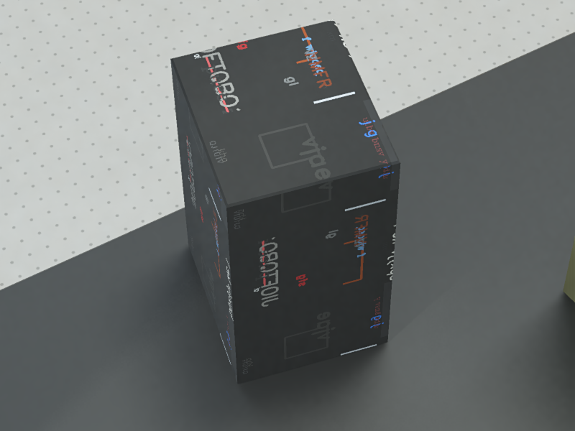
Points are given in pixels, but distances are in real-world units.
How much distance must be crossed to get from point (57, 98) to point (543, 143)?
1299 mm

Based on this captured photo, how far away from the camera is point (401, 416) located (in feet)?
2.28

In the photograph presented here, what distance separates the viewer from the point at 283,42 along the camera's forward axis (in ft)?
2.14

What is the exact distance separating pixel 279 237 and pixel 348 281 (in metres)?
0.05

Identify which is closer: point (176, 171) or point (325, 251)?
point (325, 251)

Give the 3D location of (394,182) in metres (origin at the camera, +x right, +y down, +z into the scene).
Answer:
(0.040, -0.013, 0.625)

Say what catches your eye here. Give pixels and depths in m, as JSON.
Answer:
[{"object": "box", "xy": [287, 197], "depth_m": 0.612}]

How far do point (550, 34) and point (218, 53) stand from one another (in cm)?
147.3

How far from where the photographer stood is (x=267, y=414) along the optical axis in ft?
2.28

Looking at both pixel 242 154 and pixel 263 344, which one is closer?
pixel 242 154

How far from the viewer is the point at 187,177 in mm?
691

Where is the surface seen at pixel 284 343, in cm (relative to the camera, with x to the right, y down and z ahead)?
(-0.1, 5.3, 68.9)

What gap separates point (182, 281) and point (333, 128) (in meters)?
0.14

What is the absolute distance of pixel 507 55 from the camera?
204.9cm

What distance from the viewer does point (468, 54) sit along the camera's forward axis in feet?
6.73

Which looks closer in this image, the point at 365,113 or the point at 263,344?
the point at 365,113

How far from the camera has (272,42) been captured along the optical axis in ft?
2.14

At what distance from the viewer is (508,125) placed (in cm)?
78.8
